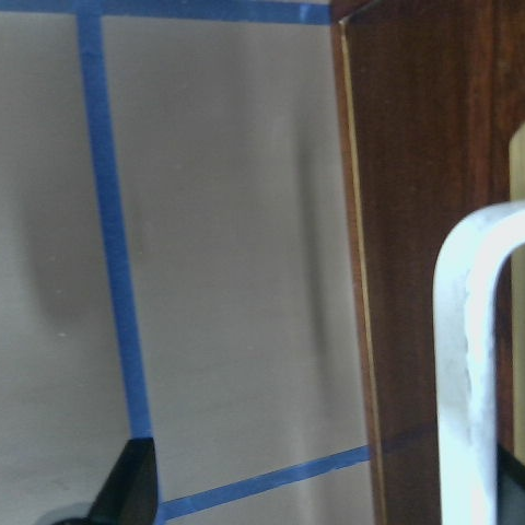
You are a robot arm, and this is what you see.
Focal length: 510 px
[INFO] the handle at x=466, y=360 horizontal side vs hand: right
